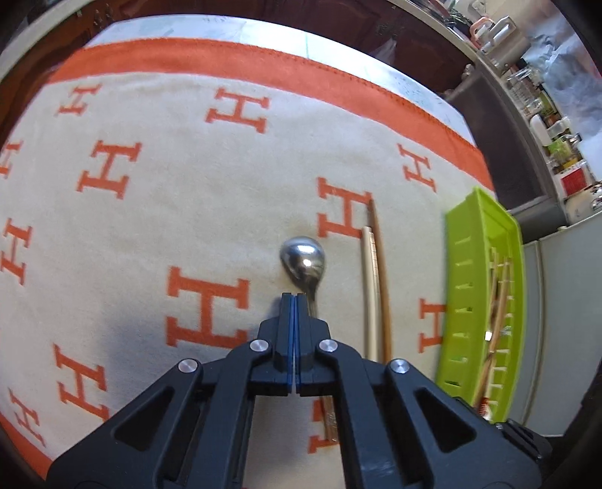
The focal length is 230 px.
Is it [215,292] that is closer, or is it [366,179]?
[215,292]

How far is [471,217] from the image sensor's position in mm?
160

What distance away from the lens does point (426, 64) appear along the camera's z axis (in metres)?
0.60

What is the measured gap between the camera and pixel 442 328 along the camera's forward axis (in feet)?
0.52

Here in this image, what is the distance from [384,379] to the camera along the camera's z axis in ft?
0.21

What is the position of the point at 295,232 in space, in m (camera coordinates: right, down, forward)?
(0.000, -0.003, 0.143)

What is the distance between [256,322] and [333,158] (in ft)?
0.42

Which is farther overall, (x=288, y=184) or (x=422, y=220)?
(x=422, y=220)

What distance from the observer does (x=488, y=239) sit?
21.4 cm

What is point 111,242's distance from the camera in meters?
0.11

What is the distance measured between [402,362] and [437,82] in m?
1.06

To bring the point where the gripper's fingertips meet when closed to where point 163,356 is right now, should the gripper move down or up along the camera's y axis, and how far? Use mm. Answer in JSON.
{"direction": "down", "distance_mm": 31}

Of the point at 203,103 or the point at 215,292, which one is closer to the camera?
the point at 215,292

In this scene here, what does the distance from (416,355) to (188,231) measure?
18.4 centimetres

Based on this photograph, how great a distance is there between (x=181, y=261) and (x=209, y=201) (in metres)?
0.04

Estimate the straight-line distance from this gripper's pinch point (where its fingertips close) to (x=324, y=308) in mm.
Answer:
21

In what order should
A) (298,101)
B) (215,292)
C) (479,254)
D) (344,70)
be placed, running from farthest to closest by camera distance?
(344,70) → (298,101) → (479,254) → (215,292)

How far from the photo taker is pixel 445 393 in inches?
1.90

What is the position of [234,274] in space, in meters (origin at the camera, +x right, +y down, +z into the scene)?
(-0.034, 0.021, 0.125)

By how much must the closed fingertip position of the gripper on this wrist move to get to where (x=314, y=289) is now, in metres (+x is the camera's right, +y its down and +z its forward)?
(0.012, -0.004, 0.004)

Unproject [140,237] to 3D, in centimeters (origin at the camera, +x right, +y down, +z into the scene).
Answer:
(-9.0, 0.0, 11.4)

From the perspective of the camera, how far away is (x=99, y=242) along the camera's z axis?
4.07 inches

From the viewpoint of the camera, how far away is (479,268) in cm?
13.9

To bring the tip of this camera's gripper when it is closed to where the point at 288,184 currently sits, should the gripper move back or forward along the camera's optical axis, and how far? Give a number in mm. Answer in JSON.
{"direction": "forward", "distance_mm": 21}

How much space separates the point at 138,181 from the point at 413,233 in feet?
0.68

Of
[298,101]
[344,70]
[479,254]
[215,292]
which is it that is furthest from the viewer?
[344,70]
